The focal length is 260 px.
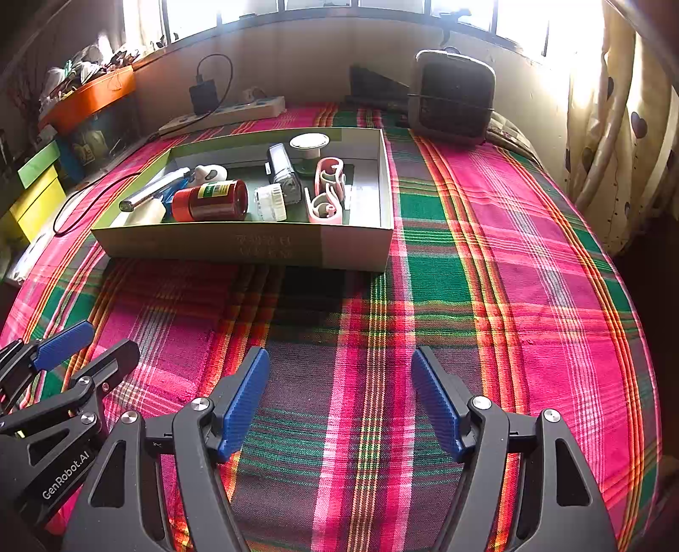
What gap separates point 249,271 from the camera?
15.9 centimetres

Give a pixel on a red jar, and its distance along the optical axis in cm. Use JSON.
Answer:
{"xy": [213, 198], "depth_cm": 16.3}

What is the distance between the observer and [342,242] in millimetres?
140

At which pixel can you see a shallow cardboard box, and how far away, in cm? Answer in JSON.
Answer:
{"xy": [213, 244], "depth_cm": 14.8}

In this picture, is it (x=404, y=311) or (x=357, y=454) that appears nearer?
(x=357, y=454)

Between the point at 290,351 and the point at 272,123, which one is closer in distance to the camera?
the point at 290,351

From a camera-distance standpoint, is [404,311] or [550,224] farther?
[550,224]

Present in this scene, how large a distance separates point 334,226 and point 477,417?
106 millimetres

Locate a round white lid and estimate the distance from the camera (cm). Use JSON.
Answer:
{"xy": [308, 142], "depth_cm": 20.1}

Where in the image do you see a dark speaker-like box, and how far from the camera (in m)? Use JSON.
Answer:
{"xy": [453, 95], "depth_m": 0.246}

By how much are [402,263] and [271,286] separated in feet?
0.269

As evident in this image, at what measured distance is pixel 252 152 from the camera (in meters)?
0.238

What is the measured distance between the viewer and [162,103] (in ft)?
1.327

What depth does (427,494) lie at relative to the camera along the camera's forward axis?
0.268ft

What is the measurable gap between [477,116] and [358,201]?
9.41 inches

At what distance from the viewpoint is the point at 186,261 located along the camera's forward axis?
0.165 m

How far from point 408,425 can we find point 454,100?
1.170ft

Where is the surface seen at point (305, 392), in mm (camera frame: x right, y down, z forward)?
(-15, 50, 114)

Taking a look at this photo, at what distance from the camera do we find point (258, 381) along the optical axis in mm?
97

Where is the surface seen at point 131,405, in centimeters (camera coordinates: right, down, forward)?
(-11.6, 6.8, 10.1)

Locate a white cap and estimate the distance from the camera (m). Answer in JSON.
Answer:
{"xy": [269, 204], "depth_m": 0.166}

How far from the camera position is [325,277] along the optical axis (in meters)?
0.155
